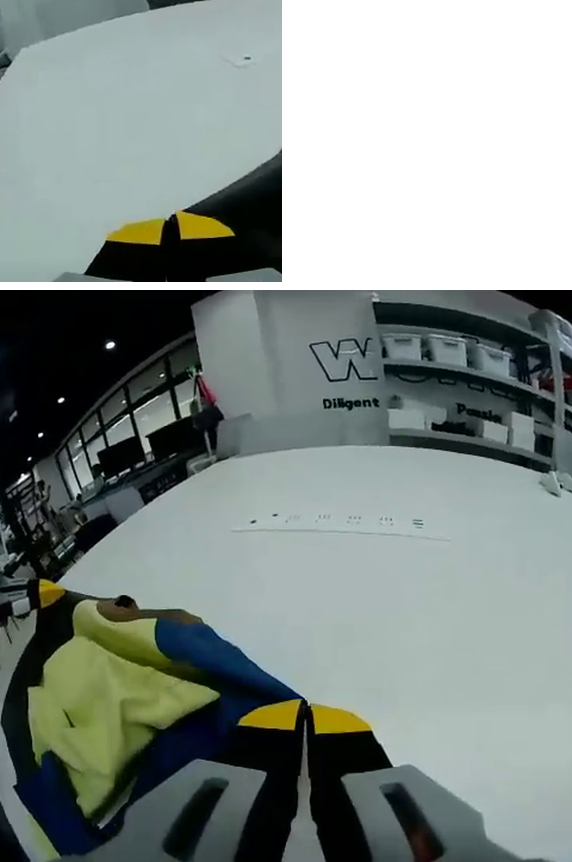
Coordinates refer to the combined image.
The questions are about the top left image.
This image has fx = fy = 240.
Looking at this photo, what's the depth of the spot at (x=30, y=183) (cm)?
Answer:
Roughly 22.9cm.
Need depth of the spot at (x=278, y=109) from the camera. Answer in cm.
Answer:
Roughly 23.5cm.
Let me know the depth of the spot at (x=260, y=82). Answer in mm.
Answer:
Roughly 284mm.
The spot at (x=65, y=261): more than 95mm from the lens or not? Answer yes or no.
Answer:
Yes.
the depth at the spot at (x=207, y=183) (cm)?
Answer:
Roughly 18.9cm.
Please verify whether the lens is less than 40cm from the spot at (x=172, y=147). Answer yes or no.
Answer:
Yes.
